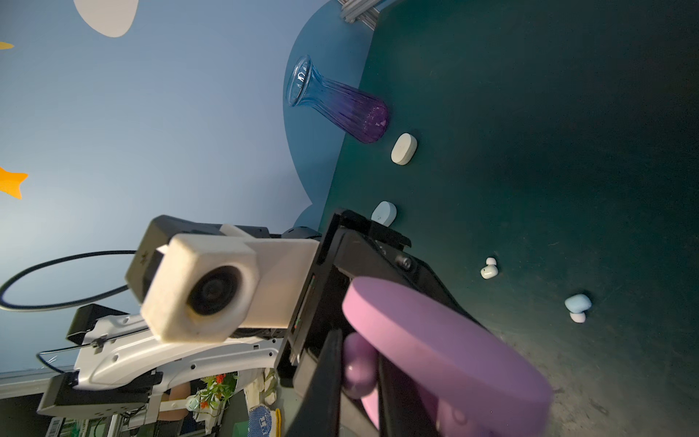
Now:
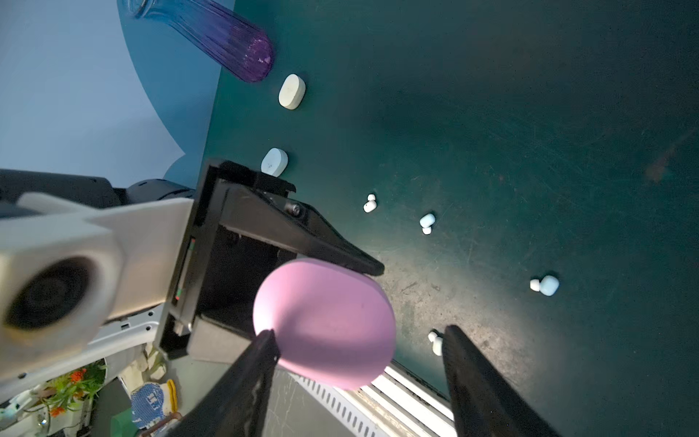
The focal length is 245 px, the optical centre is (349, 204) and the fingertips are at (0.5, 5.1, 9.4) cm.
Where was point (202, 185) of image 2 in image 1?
[327, 230]
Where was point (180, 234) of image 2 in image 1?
[306, 270]
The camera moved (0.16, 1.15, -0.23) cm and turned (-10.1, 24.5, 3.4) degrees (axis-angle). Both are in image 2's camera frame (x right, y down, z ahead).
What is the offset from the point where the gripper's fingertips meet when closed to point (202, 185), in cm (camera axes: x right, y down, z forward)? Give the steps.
In image 1: (327, 230)
Lens distortion: small, but non-square pixels can throw off triangulation
Depth by eye ≈ 13.7 cm
Right of the camera = (x − centre x) × depth / focal length = (202 − 349) × 13.7 / 245 = -8.2 cm
Down from the camera = (y − centre y) × depth / focal length = (185 − 204) × 13.7 / 245 = -1.1 cm
From the fingertips = (right, down, depth) − fingertips = (-8.2, -1.1, 13.7) − (0.5, 5.1, 9.4) = (-8.7, -6.2, 4.3) cm
If I closed now, would that point be between the fingertips? no
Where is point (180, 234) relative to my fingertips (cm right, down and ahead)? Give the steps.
In image 1: (306, 270)
Lens distortion: small, but non-square pixels can throw off triangulation
Depth by eye ≈ 13.2 cm
Right of the camera = (x − centre x) × depth / focal length = (180 − 349) × 13.2 / 245 = -9.1 cm
Down from the camera = (y − centre y) × depth / focal length = (234 − 204) × 13.2 / 245 = 1.6 cm
From the fingertips = (right, down, depth) − fingertips = (-9.1, 1.6, 13.2) − (0.5, 5.1, 9.4) = (-9.6, -3.5, 3.8) cm
If I closed now, would that point be between the fingertips? no
